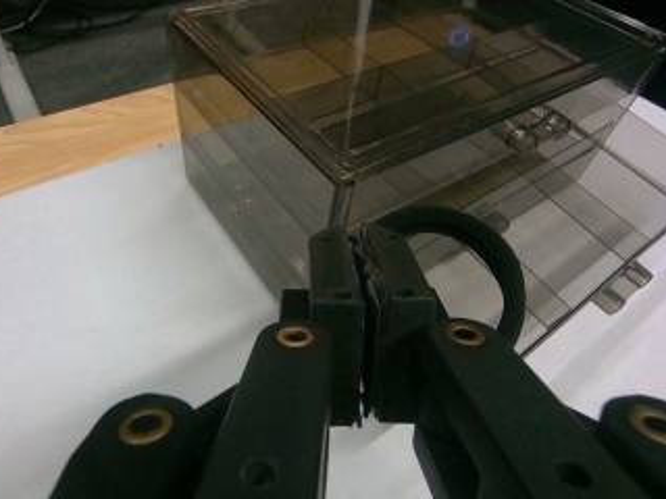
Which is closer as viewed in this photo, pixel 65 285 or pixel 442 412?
pixel 442 412

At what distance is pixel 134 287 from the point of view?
0.23 metres

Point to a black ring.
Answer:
[477,258]

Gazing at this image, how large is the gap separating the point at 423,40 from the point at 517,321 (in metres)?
0.21

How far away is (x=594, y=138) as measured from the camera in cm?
27.9

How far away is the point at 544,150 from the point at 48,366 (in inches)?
10.44

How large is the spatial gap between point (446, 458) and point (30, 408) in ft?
0.62

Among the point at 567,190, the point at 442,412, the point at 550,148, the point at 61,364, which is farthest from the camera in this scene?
the point at 567,190

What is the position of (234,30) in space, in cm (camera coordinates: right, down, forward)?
(-4.7, -10.3, 21.0)

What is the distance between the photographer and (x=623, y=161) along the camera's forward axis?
289mm

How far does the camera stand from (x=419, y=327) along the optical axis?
0.263 ft

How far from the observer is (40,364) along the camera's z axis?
0.646ft

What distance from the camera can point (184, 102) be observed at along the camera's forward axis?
0.23 m

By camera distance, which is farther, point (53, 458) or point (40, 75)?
point (40, 75)

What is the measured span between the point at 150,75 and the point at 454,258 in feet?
4.66

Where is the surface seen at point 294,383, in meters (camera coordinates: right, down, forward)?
(-0.005, 0.019, 0.063)

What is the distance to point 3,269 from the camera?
0.732ft

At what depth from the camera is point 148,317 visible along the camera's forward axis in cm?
21.9
